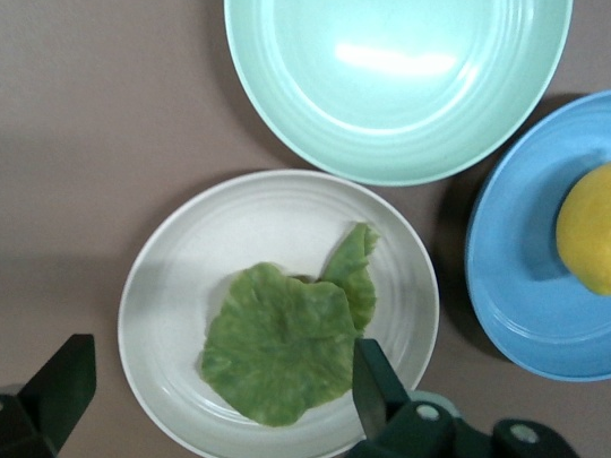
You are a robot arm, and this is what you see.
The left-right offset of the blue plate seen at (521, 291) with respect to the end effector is 20 cm to the right.
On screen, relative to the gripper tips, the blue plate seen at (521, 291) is higher.
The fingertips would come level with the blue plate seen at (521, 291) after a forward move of 14 cm.
